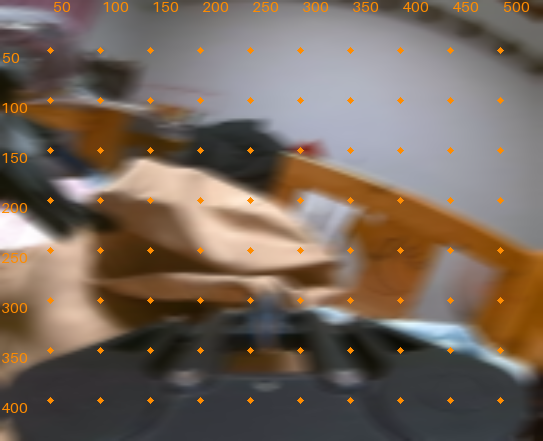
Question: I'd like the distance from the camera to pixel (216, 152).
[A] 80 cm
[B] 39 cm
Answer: [A]

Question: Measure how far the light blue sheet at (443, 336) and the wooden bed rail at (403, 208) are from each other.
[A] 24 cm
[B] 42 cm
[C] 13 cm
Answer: [A]

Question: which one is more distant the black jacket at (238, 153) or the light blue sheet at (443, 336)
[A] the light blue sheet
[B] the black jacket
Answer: [B]

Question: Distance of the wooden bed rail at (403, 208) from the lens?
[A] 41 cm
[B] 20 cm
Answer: [A]

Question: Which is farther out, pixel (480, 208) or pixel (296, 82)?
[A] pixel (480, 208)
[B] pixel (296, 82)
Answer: [B]

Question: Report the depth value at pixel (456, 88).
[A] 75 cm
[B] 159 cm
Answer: [B]

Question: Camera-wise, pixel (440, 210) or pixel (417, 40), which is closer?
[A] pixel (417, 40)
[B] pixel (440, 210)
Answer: [B]

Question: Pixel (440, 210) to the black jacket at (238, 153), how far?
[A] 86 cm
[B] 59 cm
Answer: [B]

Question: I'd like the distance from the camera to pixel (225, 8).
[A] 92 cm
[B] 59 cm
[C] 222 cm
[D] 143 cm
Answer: [C]

